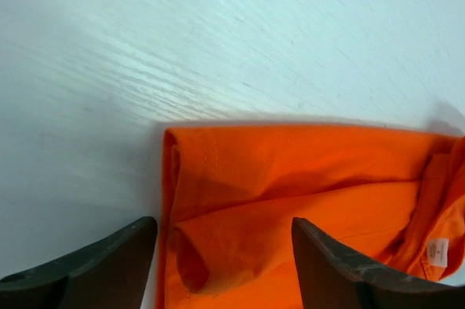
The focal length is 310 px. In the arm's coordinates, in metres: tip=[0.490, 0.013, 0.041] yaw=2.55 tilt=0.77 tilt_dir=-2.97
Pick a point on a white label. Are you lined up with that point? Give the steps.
White label: pixel (437, 248)
Going straight down, the gripper lands at: (221, 224)
Error right in the image ≈ 0.209 m
Error up in the image ≈ -0.079 m
Image right, in the arm's axes = (cos(yaw), sin(yaw)) = (cos(2.55), sin(2.55)) = (-0.830, 0.558)
Image up, in the arm's axes = (-sin(yaw), cos(yaw)) = (-0.558, -0.830)
Move = error right · image right + error up · image up = 0.209 · (-0.830, 0.558) + (-0.079) · (-0.558, -0.830) = (-0.129, 0.182) m
Target = tip + move = (0.490, 0.013) + (-0.129, 0.182) = (0.361, 0.195) m
Length of the move = √((-0.129)² + 0.182²) = 0.223 m
Lined up (within 0.02 m)? 0.223 ≥ 0.02, so no
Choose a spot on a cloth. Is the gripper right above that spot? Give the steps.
Cloth: pixel (387, 191)
Going straight down, the gripper lands at: (221, 224)
Error right in the image ≈ 0.143 m
Error up in the image ≈ -0.014 m, ignoring height (the point only appears above the landing spot because of the viewpoint)
Image right, in the arm's axes = (cos(yaw), sin(yaw)) = (cos(2.55), sin(2.55)) = (-0.830, 0.558)
Image up, in the arm's axes = (-sin(yaw), cos(yaw)) = (-0.558, -0.830)
Move = error right · image right + error up · image up = 0.143 · (-0.830, 0.558) + (-0.014) · (-0.558, -0.830) = (-0.111, 0.091) m
Target = tip + move = (0.490, 0.013) + (-0.111, 0.091) = (0.379, 0.104) m
Length of the move = √((-0.111)² + 0.091²) = 0.144 m
Lined up (within 0.02 m)? 0.144 ≥ 0.02, so no
